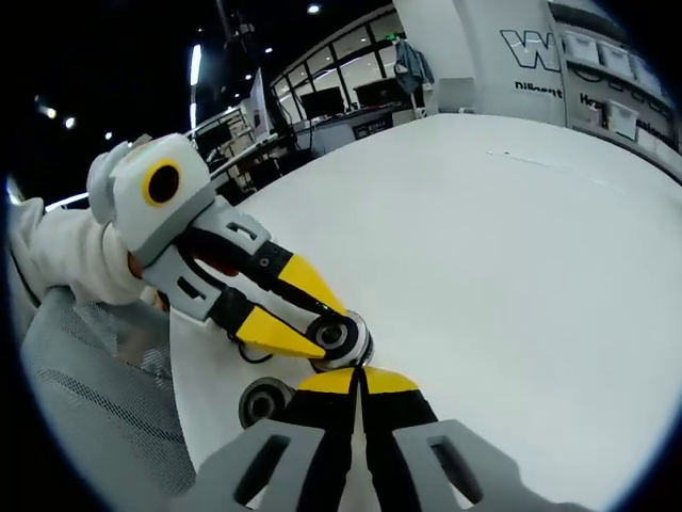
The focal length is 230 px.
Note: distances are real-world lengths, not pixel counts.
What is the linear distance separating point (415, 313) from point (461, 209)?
14.0cm

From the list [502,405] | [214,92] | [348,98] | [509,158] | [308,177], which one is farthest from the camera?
[348,98]

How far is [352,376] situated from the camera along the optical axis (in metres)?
0.098

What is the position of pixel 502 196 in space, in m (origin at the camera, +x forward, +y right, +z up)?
(0.216, 0.177, 0.077)

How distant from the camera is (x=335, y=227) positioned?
0.264 m

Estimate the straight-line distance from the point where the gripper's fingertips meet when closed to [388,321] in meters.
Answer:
0.037

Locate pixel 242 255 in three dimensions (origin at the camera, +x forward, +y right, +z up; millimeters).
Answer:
(133, -70, 5)

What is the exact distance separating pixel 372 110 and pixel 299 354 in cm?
239.3

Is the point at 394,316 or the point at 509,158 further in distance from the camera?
the point at 509,158

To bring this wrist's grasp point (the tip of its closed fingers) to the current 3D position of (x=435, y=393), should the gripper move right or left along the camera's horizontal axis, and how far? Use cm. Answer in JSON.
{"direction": "right", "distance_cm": 4.1}

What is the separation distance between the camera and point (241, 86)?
10.517 feet

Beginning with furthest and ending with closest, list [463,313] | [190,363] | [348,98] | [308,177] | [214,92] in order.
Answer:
[348,98] > [214,92] > [308,177] > [190,363] > [463,313]

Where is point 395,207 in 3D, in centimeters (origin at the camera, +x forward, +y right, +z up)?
(26.1, 5.2, 6.6)

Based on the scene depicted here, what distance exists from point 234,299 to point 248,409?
66 mm

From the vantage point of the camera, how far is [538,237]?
15.4 centimetres

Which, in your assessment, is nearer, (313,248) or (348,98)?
(313,248)

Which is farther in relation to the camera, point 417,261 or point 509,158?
point 509,158

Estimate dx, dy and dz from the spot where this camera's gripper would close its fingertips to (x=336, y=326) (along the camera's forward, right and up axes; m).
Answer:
(0.004, -0.013, 0.024)

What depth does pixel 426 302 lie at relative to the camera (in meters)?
0.149

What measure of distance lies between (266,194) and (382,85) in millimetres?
2621

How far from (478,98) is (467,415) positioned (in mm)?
1405

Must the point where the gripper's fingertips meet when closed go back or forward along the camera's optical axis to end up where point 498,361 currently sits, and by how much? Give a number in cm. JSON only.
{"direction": "back", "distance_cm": 2.5}

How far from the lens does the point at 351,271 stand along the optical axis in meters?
0.197

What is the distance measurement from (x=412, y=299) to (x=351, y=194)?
21.9 centimetres

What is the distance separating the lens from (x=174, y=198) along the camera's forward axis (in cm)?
9.5

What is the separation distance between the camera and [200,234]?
0.131m

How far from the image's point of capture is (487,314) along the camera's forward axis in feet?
0.410
